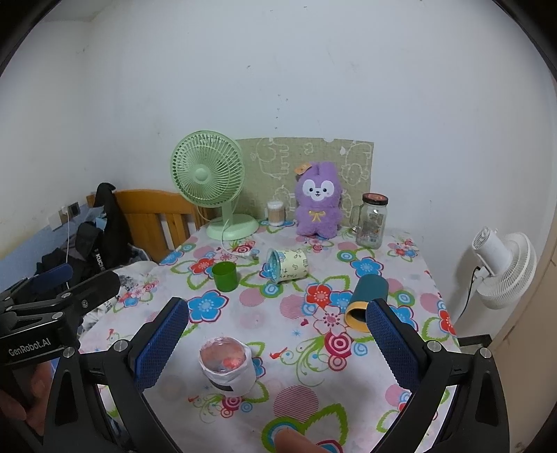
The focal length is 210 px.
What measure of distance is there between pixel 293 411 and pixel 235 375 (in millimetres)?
96

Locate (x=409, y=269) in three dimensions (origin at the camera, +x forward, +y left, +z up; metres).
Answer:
(0.466, -0.336, -0.077)

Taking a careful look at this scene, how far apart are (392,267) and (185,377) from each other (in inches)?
19.74

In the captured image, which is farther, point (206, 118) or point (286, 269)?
point (206, 118)

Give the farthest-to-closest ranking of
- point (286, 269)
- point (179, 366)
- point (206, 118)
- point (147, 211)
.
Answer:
point (147, 211) → point (206, 118) → point (286, 269) → point (179, 366)

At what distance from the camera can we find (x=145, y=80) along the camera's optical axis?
59.9 cm

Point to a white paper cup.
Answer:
(226, 366)

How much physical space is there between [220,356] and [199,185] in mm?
424

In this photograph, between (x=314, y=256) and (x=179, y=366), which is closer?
(x=179, y=366)

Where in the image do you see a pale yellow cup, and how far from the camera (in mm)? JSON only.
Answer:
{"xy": [287, 263], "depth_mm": 426}

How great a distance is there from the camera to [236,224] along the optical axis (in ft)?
2.260

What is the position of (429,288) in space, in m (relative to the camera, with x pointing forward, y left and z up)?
(0.396, -0.354, -0.114)

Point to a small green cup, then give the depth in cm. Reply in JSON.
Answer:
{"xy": [225, 276], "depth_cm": 41.7}

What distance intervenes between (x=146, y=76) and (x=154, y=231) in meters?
0.731

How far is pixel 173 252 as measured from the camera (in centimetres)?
58.7

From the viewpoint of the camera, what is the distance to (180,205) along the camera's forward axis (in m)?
0.794

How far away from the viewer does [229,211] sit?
67.5 centimetres

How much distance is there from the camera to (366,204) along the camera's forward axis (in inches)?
20.99

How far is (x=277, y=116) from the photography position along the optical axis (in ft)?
1.966

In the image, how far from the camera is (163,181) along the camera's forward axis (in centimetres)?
80.5
